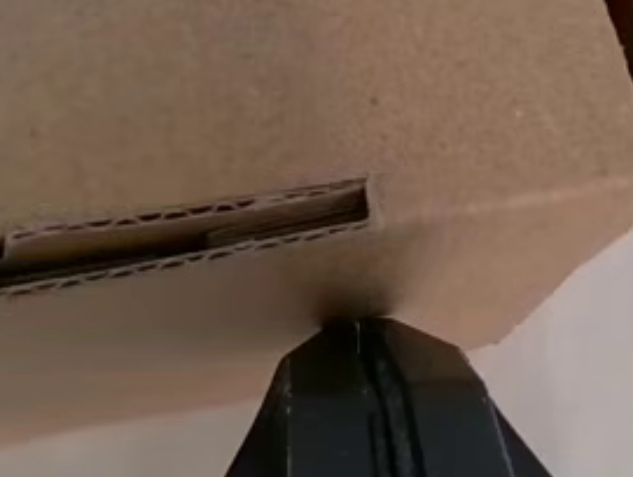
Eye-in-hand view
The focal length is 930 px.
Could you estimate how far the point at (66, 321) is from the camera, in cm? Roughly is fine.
Around 8 centimetres.
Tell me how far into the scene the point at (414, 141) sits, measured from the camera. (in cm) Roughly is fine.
About 8 centimetres from the camera.
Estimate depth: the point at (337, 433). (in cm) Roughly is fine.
Maybe 7 centimetres.
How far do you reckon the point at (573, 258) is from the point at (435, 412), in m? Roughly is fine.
They're about 0.03 metres apart.
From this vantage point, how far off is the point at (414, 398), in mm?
72 millimetres or so.
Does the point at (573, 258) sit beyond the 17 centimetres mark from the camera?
no
